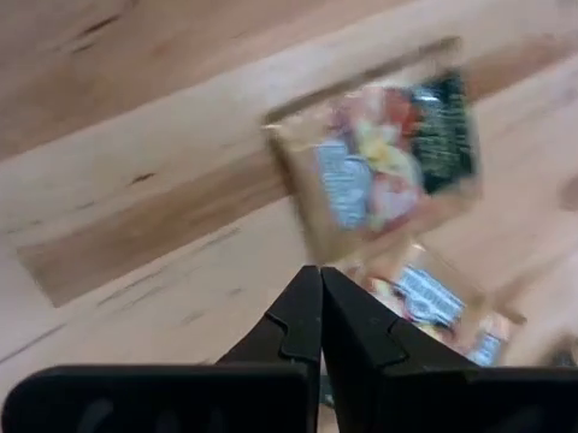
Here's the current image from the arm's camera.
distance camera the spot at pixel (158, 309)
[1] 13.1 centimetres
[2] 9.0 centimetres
1
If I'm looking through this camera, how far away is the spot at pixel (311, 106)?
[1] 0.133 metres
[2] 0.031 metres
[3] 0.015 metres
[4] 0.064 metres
1
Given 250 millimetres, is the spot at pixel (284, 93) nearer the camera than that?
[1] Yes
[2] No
1
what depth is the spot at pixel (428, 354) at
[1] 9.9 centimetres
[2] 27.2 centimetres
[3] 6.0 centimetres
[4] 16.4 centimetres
3
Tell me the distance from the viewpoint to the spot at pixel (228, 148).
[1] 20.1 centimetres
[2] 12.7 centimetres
2
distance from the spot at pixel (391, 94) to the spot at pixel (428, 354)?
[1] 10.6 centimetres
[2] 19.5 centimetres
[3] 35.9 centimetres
1
